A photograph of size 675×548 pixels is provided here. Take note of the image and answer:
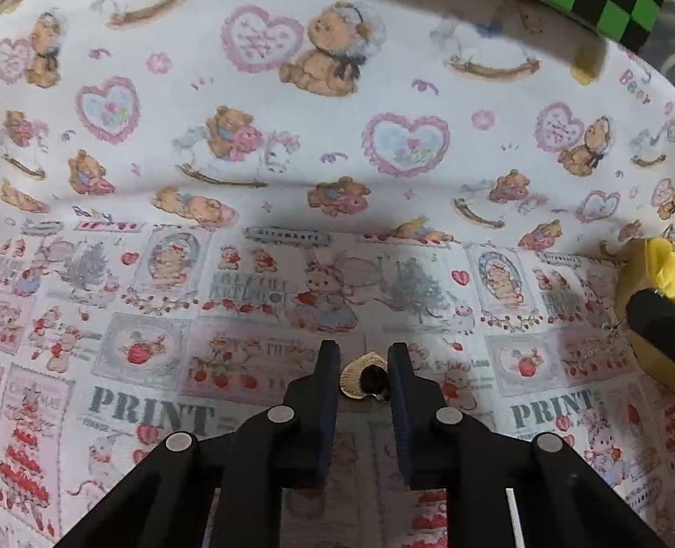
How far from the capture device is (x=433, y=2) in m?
0.083

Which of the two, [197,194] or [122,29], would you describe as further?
[197,194]

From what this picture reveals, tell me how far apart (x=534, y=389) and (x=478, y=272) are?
7.0 cm

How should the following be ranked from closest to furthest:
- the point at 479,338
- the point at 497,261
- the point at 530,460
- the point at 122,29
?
1. the point at 530,460
2. the point at 122,29
3. the point at 479,338
4. the point at 497,261

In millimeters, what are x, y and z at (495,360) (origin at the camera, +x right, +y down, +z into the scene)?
(73, 41, 140)

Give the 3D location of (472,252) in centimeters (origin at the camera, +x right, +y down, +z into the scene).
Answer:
(7.7, -1.2, 18.0)

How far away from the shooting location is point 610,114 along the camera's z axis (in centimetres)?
10.8

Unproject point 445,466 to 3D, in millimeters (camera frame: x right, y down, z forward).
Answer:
(24, 45, 65)

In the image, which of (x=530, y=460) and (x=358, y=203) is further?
(x=358, y=203)

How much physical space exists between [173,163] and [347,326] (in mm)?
107

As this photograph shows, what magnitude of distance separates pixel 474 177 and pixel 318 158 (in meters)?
0.073

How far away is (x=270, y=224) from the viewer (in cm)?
17.1

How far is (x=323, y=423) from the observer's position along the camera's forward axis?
81 millimetres

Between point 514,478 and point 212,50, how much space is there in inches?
6.28

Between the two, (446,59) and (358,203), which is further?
(358,203)

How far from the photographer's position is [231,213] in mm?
166

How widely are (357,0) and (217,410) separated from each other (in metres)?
0.152

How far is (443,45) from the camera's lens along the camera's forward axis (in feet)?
0.316

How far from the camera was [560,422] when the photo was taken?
12.0 cm

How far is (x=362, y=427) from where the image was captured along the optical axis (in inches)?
4.53

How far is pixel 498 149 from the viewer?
0.131 metres

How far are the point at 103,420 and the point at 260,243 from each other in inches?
4.41

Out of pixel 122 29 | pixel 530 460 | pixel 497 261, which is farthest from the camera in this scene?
pixel 497 261
